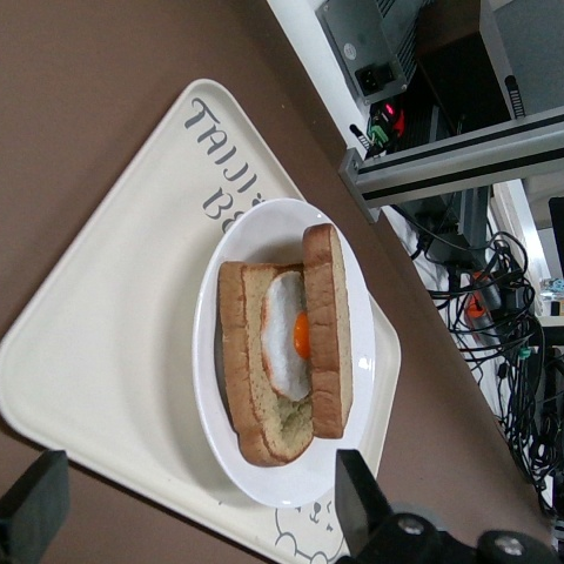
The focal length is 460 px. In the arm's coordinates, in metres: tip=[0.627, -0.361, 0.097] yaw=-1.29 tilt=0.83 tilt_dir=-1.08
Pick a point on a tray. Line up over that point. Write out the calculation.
Tray: at (91, 376)
Where the gripper would land: (69, 419)
Gap right in the picture ≈ 0.012 m
Gap up in the picture ≈ 0.020 m
Picture right, in the arm's axes = (cos(yaw), sin(yaw)) = (cos(-1.29), sin(-1.29)) = (0.277, -0.961)
Picture up, in the arm's axes = (-sin(yaw), cos(yaw)) = (0.961, 0.277)
Move = gap right × picture right + gap up × picture up = 0.012 × (0.277, -0.961) + 0.020 × (0.961, 0.277) = (0.023, -0.006) m
Goal = tip + move = (0.627, -0.361) + (0.023, -0.006) = (0.650, -0.367) m
Distance to move = √(0.023² + (-0.006)²) = 0.024 m
Lined up before moving (within 0.02 m)? 0.024 ≥ 0.02, so no
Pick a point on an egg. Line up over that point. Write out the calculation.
Egg: at (283, 335)
Where the gripper would land: (69, 419)
Gap right in the picture ≈ 0.133 m
Gap up in the picture ≈ 0.038 m
Picture right, in the arm's axes = (cos(yaw), sin(yaw)) = (cos(-1.29), sin(-1.29)) = (0.277, -0.961)
Picture up, in the arm's axes = (-sin(yaw), cos(yaw)) = (0.961, 0.277)
Move = gap right × picture right + gap up × picture up = 0.133 × (0.277, -0.961) + 0.038 × (0.961, 0.277) = (0.073, -0.117) m
Goal = tip + move = (0.627, -0.361) + (0.073, -0.117) = (0.700, -0.478) m
Distance to move = √(0.073² + (-0.117)²) = 0.138 m
Lined up before moving (within 0.02 m)? 0.138 ≥ 0.02, so no
